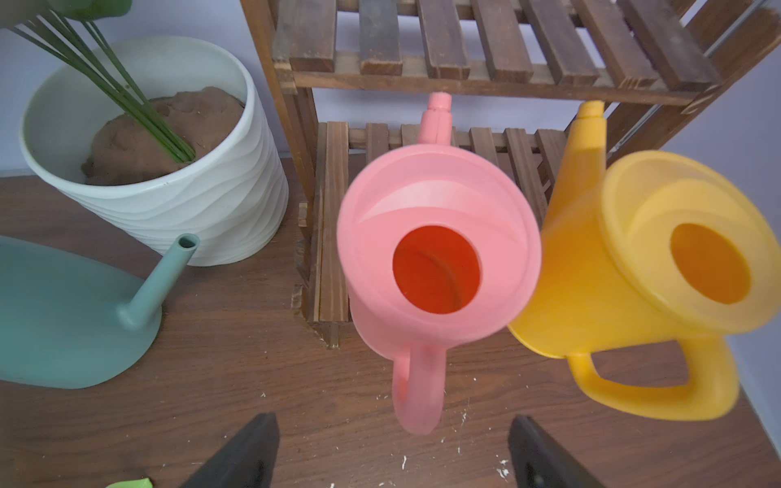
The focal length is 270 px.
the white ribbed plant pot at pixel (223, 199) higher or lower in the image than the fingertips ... Higher
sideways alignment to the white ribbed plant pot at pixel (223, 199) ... Left by 17.6 cm
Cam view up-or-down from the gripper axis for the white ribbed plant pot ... Up
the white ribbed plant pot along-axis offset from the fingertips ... 22.5 cm
